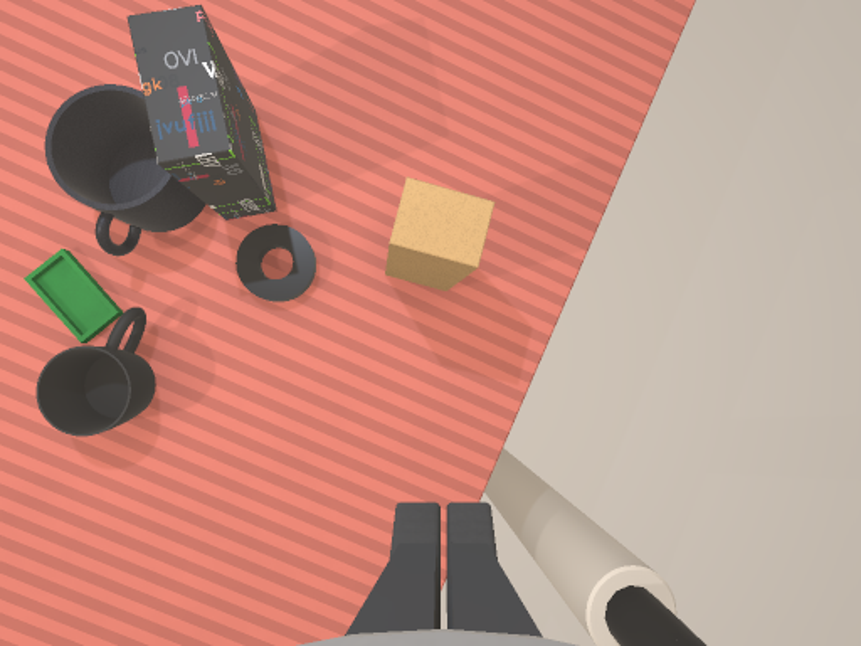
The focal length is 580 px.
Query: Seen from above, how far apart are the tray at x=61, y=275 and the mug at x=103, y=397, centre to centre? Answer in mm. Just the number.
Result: 90
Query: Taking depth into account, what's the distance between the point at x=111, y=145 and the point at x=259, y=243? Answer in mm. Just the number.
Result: 157
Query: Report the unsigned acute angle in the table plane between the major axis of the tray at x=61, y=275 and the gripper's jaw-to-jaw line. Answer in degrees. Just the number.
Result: 49
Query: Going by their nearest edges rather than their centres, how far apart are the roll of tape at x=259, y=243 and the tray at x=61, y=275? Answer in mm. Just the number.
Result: 112
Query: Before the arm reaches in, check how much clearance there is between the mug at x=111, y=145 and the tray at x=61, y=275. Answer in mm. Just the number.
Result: 46
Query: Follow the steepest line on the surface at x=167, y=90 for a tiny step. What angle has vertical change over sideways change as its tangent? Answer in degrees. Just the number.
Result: 0
